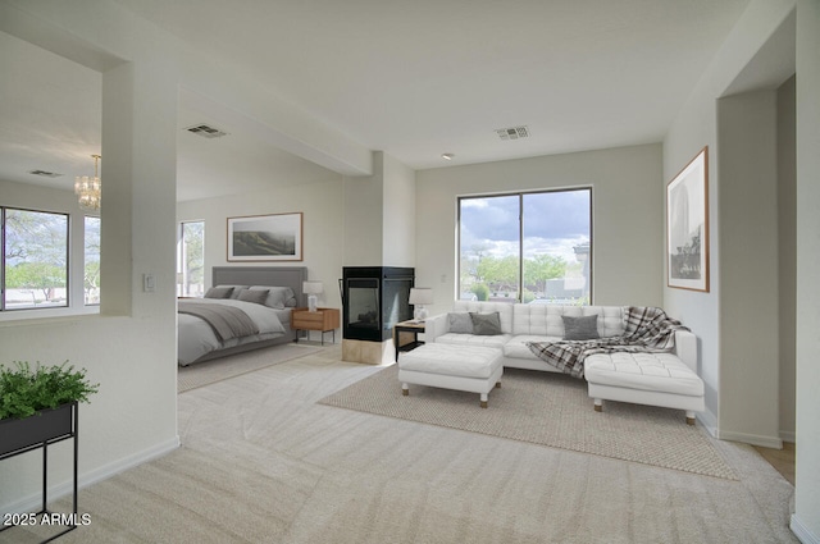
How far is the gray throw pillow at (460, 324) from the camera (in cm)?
507.0
